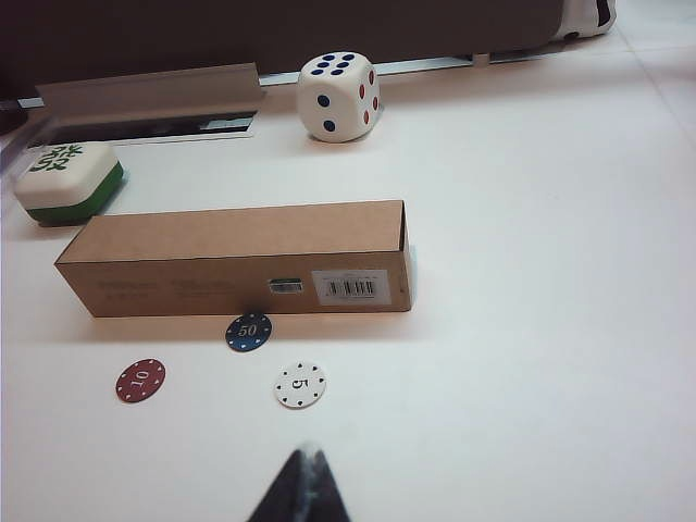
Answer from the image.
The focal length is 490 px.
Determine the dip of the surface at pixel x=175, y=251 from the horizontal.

About 2 degrees

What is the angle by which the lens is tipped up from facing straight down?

About 47 degrees

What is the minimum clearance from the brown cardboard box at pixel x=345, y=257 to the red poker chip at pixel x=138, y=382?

About 2 inches

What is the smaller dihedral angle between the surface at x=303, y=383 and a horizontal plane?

About 1 degree

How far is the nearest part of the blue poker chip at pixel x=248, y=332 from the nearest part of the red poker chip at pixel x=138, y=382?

About 2 inches

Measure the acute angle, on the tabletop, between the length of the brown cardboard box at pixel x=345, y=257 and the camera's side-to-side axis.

About 7 degrees

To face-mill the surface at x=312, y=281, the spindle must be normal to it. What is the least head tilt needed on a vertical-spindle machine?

About 87 degrees

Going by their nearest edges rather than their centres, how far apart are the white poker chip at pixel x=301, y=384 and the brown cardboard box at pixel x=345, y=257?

About 2 inches

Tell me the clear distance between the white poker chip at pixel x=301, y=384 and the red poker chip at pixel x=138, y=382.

About 4 inches

